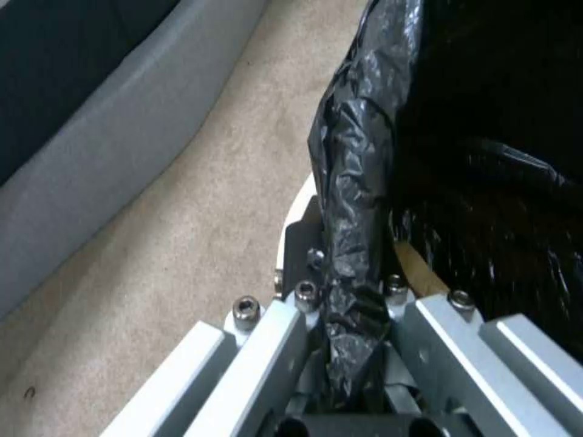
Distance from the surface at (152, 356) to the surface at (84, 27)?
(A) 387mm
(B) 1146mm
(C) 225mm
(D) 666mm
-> A
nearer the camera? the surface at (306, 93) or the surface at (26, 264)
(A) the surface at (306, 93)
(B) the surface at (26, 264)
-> B
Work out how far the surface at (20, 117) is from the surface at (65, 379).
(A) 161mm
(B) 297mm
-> B
